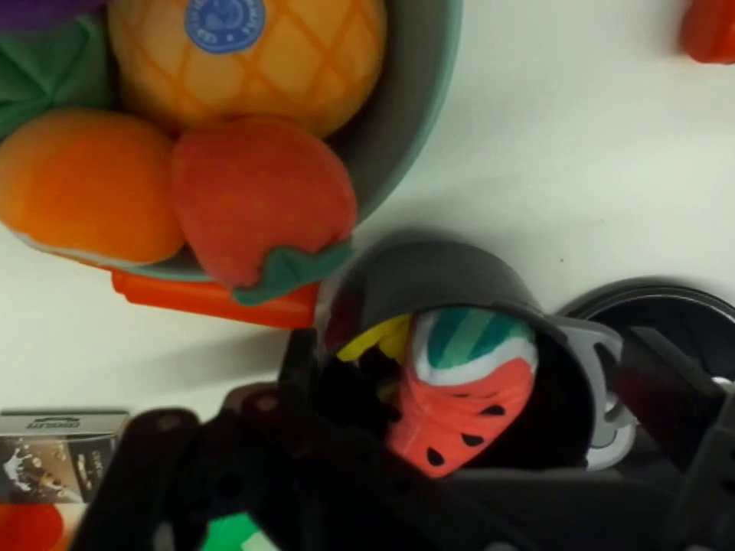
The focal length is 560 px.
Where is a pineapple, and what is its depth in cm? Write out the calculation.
Pixel: (256, 76)
Opposite edges: (119, 68), (381, 68)
Apparent size = 381 − 119 = 262 px
Real size ≈ 8.5 cm
Distance = focal length × real size ÷ apparent size = 560 × 8.5 ÷ 262 = 18.2 cm
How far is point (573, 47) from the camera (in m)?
0.244
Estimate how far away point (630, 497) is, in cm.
9.1
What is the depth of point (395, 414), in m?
0.264
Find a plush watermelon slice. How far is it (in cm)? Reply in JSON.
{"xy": [470, 389], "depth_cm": 20.7}
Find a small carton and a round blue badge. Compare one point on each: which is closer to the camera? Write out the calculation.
Small carton: at (53, 462), depth ≈ 30.8 cm
Round blue badge: at (225, 23), depth ≈ 16.4 cm
Compare the depths: 16.4 < 30.8
Answer: round blue badge
